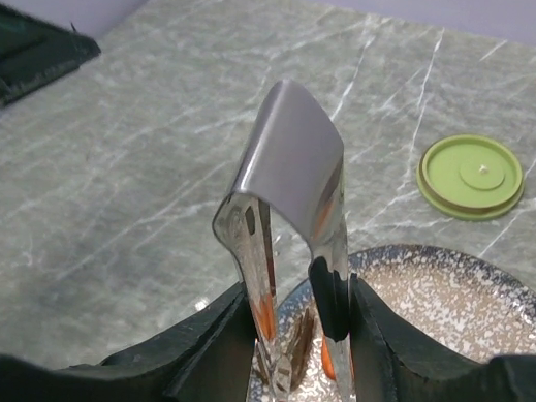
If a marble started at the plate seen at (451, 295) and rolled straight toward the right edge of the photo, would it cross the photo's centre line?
no
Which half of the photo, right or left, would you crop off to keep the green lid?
left
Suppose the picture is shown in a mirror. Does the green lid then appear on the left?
yes
